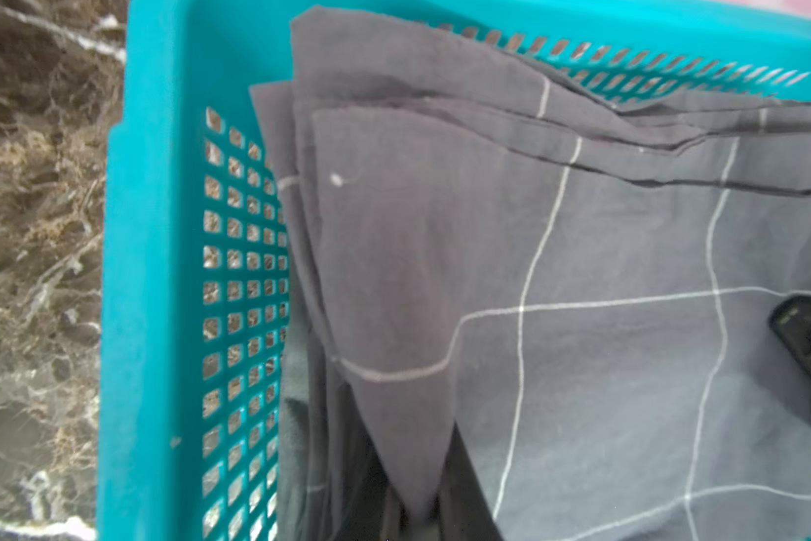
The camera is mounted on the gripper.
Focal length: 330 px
Question: How far does the arm still need to advance before the fingertips are even with the teal plastic lattice-sided basket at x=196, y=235? Tell me briefly.
Answer: Close to 2.3 centimetres.

Question: Does the ray from the fingers go within 3 centimetres of the teal plastic lattice-sided basket? (yes/no)
Answer: No.

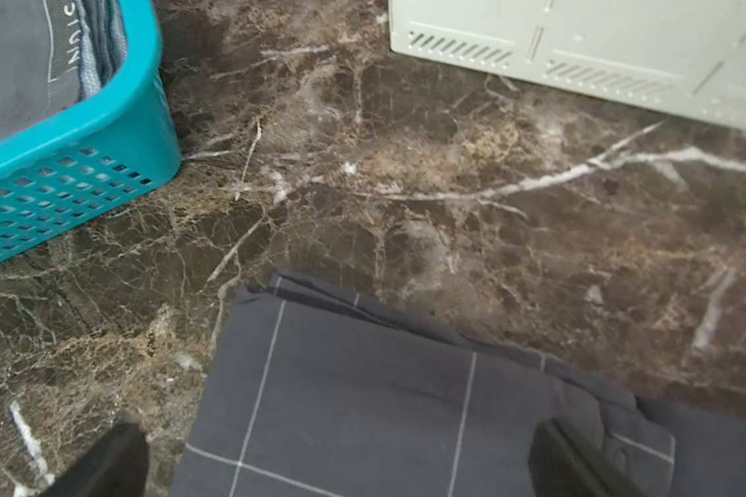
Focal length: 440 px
Question: How far does the arm still need to advance before the fingertips are even with the grey grid-lined cloth at x=353, y=476? Tell me briefly.
Answer: Close to 6.6 centimetres.

